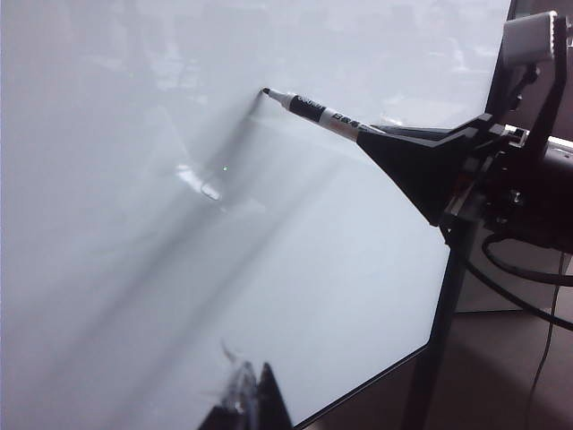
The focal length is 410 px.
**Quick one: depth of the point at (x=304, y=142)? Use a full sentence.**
In camera coordinates, the point at (x=304, y=142) has a depth of 37.6 cm.

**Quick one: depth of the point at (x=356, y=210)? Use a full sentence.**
In camera coordinates, the point at (x=356, y=210) has a depth of 46.5 cm.

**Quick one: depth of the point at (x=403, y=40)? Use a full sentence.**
In camera coordinates, the point at (x=403, y=40) has a depth of 40.0 cm.

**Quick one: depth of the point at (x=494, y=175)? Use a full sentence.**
In camera coordinates, the point at (x=494, y=175) has a depth of 23.5 cm.

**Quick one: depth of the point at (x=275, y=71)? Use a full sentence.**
In camera coordinates, the point at (x=275, y=71) has a depth of 32.5 cm.

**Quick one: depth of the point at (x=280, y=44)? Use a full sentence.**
In camera coordinates, the point at (x=280, y=44) has a depth of 31.9 cm.

